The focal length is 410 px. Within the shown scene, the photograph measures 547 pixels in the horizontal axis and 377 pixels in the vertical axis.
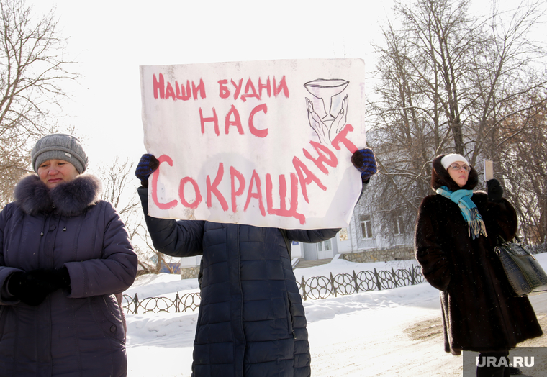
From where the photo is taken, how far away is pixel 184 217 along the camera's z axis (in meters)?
2.19

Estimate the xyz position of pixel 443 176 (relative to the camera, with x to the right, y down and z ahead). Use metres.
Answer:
(1.42, -0.10, 3.40)

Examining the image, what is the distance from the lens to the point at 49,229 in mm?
2176

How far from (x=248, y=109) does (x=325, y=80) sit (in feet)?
1.52

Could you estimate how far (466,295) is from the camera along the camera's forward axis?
10.1 ft

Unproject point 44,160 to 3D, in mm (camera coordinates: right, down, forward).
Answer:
(-1299, -162, 2316)

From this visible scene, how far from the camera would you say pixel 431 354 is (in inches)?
179

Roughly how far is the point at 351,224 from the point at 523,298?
2879 centimetres

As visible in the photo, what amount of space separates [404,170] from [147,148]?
525 inches

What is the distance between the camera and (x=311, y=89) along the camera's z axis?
2.31 m

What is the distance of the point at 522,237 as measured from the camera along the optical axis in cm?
1539

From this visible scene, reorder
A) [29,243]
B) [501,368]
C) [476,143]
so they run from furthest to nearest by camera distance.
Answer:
[476,143]
[501,368]
[29,243]

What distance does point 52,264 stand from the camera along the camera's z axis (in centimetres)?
212

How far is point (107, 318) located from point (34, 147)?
1059 millimetres

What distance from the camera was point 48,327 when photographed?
200cm

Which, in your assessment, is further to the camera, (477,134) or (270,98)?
(477,134)

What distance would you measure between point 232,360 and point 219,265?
19.6 inches

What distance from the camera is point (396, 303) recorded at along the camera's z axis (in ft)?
33.8

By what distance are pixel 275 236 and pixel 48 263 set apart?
1.20m

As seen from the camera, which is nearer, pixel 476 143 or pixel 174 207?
pixel 174 207

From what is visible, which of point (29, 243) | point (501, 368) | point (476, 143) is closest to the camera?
point (29, 243)

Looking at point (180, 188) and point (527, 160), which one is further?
point (527, 160)

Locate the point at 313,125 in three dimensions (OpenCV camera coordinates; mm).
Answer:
(225, -355, 2297)
